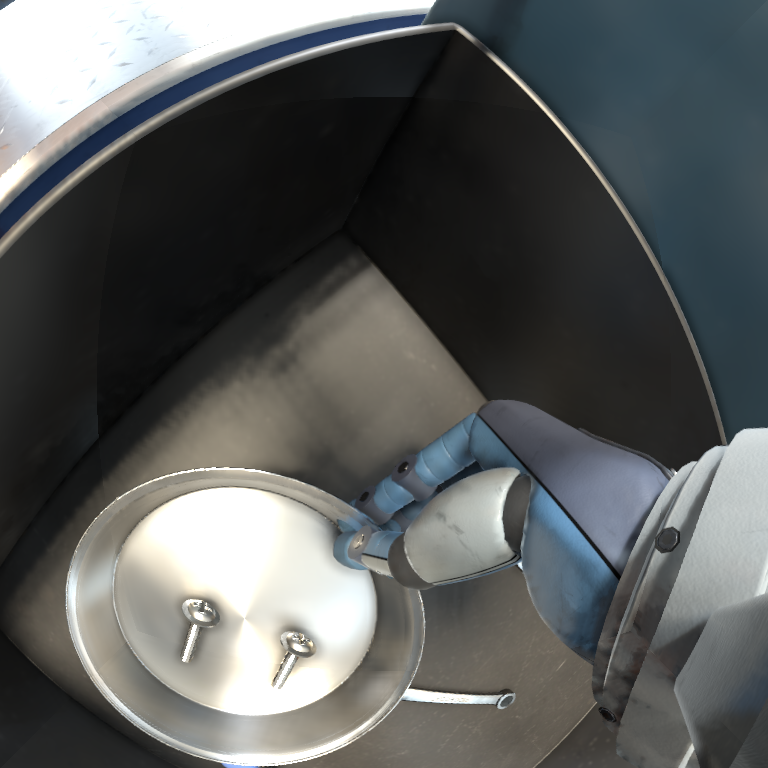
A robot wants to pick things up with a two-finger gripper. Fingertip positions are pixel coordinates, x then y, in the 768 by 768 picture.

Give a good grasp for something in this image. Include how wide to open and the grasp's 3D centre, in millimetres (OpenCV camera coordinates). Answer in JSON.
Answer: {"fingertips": [[198, 630], [212, 578]], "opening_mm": 29, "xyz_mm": [-77, 96, 125]}

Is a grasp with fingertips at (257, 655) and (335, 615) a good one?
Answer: No

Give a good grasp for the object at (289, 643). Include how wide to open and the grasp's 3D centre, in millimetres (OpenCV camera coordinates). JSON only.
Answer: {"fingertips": [[230, 638], [358, 628]], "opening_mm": 60, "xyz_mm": [-40, 115, 136]}

